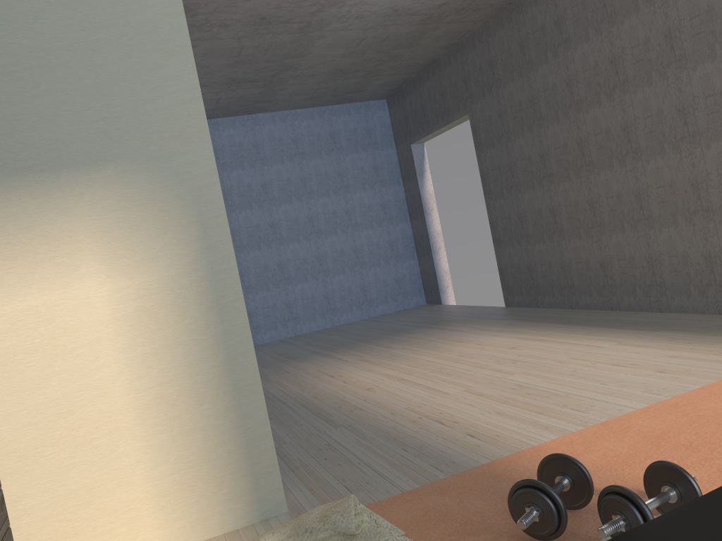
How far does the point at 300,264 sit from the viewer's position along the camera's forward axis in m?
7.78

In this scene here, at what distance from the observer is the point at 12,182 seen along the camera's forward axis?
2047 millimetres

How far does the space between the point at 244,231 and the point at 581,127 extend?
13.5 ft

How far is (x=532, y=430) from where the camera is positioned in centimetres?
267

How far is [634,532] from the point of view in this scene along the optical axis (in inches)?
47.7

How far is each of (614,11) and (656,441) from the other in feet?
11.1

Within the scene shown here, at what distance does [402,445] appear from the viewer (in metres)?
2.81

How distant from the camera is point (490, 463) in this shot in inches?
94.3

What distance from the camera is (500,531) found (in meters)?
1.86

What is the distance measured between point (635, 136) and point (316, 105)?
4.30 meters

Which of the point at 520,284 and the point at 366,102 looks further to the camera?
the point at 366,102

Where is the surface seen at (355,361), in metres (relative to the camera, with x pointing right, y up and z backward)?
(-0.04, -0.75, -5.13)

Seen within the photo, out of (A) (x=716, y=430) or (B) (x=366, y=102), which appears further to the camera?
(B) (x=366, y=102)

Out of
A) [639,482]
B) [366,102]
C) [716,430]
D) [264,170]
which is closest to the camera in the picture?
[639,482]

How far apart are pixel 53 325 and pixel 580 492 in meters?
1.75

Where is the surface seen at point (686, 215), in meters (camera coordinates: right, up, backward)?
(2.22, 0.38, -4.26)

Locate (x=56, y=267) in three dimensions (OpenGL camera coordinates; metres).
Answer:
(-1.01, 0.01, -2.08)

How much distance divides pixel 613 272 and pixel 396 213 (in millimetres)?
3670

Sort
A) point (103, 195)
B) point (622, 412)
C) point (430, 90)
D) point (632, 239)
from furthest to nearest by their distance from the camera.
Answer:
point (430, 90) > point (632, 239) > point (622, 412) > point (103, 195)

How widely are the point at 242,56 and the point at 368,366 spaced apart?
293 centimetres

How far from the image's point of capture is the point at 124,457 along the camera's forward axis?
2.14 meters

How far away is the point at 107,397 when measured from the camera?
2124mm

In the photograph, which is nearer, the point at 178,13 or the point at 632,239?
the point at 178,13
